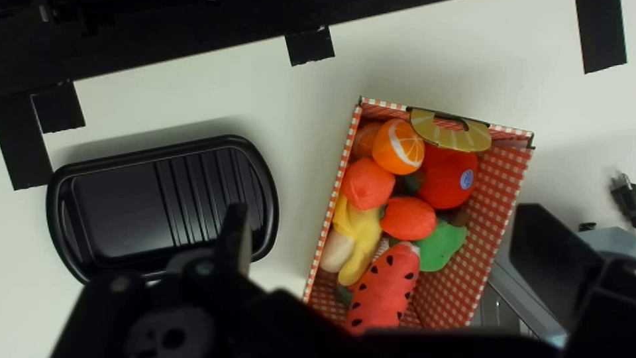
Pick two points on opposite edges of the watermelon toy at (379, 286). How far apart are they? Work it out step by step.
Physical size ~ 5.3 cm
Opposite edges: (360, 280), (409, 297)
Apparent size = sqrt((409 - 360)**2 + (297 - 280)**2) = 52 px
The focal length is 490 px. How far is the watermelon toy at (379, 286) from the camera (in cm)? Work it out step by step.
Distance from the camera = focal length * physical size / apparent size = 490 * 5.3 / 52 = 49.9 cm
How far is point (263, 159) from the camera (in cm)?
56.3
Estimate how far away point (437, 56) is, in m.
0.537
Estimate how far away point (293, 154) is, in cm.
56.3
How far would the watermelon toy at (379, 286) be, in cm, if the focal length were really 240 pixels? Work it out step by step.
Distance from the camera = focal length * physical size / apparent size = 240 * 5.3 / 52 = 24.5 cm
